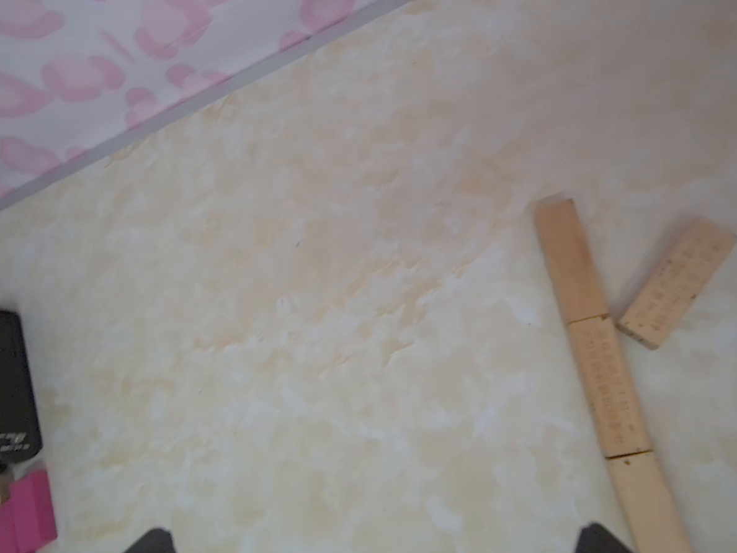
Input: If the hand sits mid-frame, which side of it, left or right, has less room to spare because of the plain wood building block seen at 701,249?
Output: Right
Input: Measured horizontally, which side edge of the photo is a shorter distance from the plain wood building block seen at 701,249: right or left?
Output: Right
